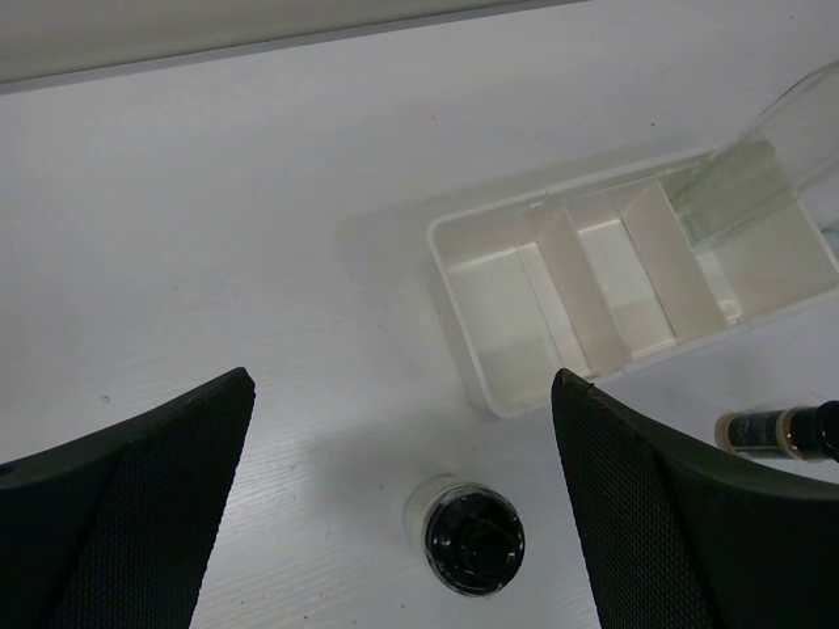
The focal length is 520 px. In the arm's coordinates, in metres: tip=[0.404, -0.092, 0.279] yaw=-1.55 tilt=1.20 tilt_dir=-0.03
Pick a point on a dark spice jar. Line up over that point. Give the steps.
Dark spice jar: pixel (802, 433)
Going straight down, the gripper lands at: (369, 444)
Gap right in the picture ≈ 0.293 m
Gap up in the picture ≈ 0.005 m
Picture right, in the arm's axes = (cos(yaw), sin(yaw)) = (cos(-1.55), sin(-1.55)) = (0.021, -1.000)
Picture up, in the arm's axes = (-sin(yaw), cos(yaw)) = (1.000, 0.021)
Move = gap right × picture right + gap up × picture up = 0.293 × (0.021, -1.000) + 0.005 × (1.000, 0.021) = (0.011, -0.293) m
New position = tip + move = (0.404, -0.092) + (0.011, -0.293) = (0.415, -0.385) m
Length of the move = √(0.011² + (-0.293)²) = 0.293 m
Already lined up (within 0.02 m)? 0.293 ≥ 0.02, so no
